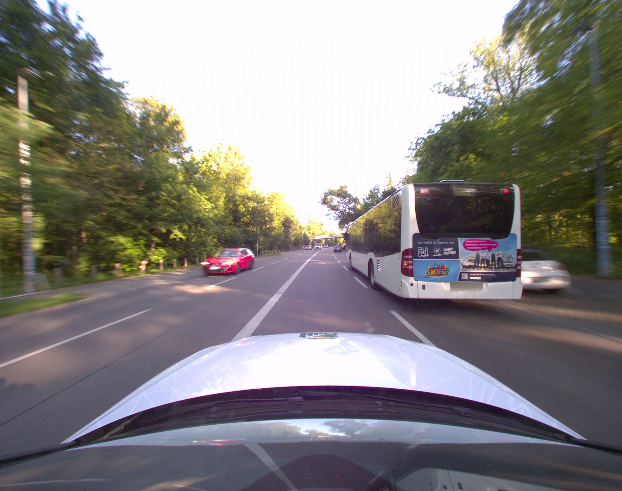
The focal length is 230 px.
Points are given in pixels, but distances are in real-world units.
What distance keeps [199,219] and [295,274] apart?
10627 millimetres

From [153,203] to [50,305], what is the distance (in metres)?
11.9

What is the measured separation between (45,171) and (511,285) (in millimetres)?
11615

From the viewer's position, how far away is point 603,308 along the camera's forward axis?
5148 mm

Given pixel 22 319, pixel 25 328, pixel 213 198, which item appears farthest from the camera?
pixel 213 198

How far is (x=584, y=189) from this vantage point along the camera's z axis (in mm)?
10184

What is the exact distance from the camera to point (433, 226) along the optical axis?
4.32 metres

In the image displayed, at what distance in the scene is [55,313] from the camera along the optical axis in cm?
571

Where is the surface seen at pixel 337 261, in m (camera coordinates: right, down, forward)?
(1.97, 1.58, 20.93)

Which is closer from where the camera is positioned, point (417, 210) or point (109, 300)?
point (417, 210)

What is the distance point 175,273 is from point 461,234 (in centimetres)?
1600

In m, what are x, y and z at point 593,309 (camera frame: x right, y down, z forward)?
(6.18, 1.43, 5.18)

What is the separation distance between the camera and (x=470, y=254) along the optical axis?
426 centimetres

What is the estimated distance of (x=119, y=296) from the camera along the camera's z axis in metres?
7.78

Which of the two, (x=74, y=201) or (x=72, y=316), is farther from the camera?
(x=74, y=201)

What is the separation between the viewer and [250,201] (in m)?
35.5

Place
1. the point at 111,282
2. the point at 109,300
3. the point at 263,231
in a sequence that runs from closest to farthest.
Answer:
the point at 109,300 → the point at 111,282 → the point at 263,231

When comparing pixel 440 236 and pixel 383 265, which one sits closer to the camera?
pixel 440 236

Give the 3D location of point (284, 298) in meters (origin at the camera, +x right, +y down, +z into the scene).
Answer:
(-0.93, 1.58, 6.91)

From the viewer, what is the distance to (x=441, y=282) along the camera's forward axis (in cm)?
426

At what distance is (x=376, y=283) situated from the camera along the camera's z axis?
780 centimetres

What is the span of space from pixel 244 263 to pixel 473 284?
12493 mm

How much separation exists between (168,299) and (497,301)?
27.1ft
